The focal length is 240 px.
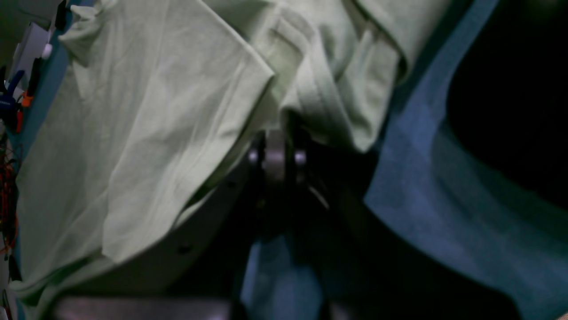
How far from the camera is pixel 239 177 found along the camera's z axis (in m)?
0.09

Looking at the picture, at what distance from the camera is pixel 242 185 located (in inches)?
3.22

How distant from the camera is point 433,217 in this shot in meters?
0.10

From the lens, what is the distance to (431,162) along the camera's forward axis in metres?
0.10

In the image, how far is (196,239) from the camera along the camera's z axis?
0.195 feet

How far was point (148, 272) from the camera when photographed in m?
0.05

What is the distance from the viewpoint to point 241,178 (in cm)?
8.5

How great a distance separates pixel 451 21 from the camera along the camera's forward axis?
93 millimetres

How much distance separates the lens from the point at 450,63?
0.305ft
